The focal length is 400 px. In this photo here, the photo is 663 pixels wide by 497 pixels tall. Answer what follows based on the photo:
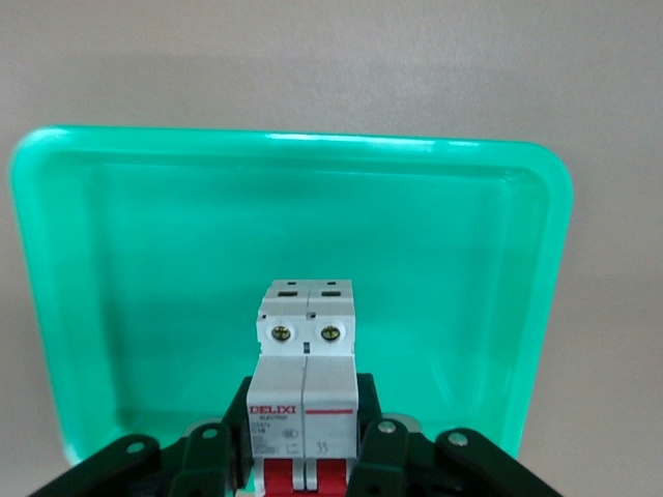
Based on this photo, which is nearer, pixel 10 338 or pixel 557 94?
pixel 557 94

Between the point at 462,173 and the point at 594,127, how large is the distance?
8.6cm

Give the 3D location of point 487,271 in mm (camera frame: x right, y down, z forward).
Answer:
(106, 15, 276)

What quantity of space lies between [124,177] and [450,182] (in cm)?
21.0

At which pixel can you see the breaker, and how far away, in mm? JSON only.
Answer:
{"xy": [308, 378], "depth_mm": 136}

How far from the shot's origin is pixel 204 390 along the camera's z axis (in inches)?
12.07

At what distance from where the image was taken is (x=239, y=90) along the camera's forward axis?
9.57 inches

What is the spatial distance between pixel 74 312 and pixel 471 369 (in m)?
0.28

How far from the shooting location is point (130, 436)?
11.0 cm

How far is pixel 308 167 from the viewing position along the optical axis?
254 mm

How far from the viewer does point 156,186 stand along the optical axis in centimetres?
25.9

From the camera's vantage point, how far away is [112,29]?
233 mm

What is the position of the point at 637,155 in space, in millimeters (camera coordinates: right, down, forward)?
(193, -60, 253)

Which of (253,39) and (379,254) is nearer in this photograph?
(253,39)

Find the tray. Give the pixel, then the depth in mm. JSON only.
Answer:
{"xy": [465, 258], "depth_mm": 273}

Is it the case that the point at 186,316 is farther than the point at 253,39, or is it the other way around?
the point at 186,316

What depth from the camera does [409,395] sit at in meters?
0.31

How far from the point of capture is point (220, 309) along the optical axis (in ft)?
0.94

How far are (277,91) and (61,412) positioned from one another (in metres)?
0.27
